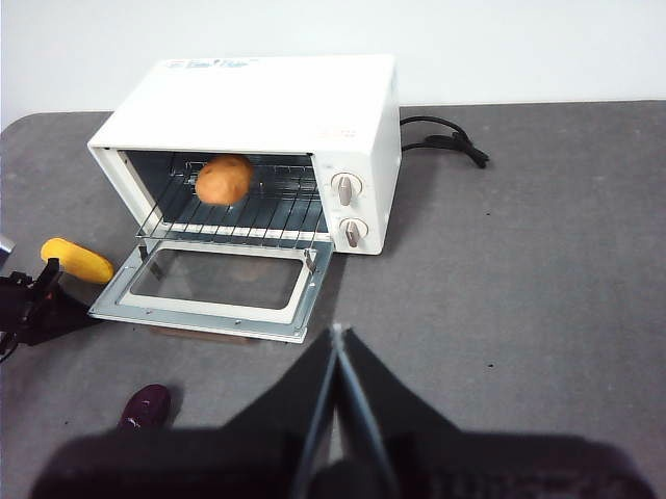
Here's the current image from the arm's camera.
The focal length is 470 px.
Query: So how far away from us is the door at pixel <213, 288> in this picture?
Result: 66.5 centimetres
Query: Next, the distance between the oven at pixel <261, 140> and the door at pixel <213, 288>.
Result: 24.1 centimetres
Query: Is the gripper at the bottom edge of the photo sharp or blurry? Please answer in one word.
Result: Blurry
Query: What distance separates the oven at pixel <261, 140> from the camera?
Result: 53.0 centimetres
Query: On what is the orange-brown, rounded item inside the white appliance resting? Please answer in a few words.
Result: On the wire rack
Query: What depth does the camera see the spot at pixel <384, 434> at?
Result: 7.7 centimetres
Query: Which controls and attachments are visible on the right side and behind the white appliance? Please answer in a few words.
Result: Two knobs and a black power cord
